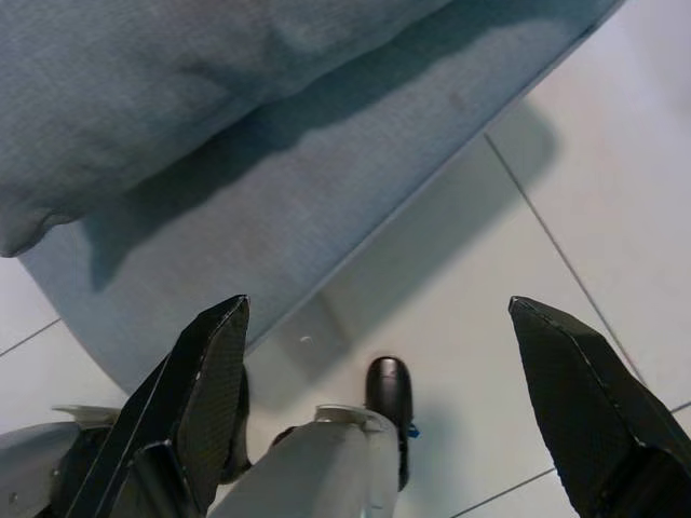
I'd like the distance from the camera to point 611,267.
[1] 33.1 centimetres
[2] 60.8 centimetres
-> 2
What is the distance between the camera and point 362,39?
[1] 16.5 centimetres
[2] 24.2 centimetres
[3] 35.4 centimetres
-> 2
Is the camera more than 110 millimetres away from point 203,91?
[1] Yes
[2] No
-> 1
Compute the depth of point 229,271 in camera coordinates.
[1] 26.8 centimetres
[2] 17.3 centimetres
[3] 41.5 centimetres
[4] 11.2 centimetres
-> 1
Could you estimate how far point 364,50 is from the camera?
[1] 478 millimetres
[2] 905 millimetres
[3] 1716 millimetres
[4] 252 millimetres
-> 4
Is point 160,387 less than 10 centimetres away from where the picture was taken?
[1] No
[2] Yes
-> 2
